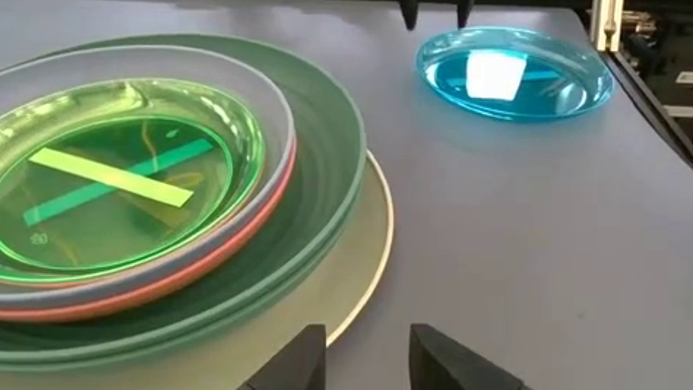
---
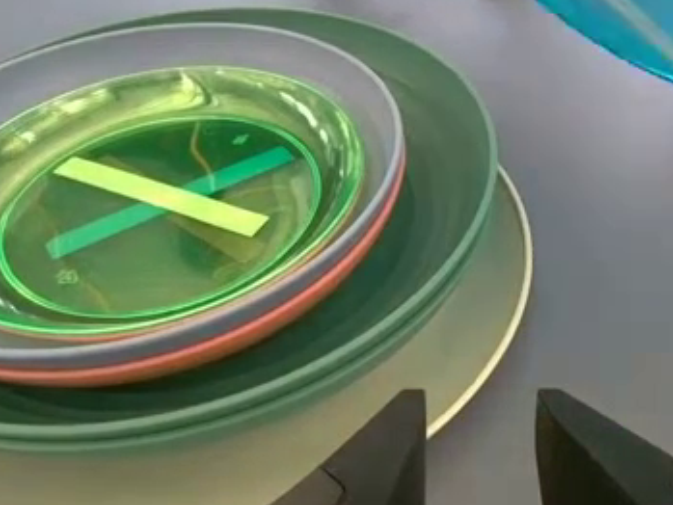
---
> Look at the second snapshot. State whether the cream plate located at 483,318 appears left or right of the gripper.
Right
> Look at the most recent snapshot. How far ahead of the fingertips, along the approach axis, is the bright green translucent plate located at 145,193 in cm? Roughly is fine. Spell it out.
Fifteen centimetres
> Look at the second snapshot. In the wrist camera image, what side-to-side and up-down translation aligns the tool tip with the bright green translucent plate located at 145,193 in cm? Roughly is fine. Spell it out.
Left twelve centimetres; up one centimetre
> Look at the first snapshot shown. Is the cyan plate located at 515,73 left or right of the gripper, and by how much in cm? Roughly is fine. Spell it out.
Right fifteen centimetres
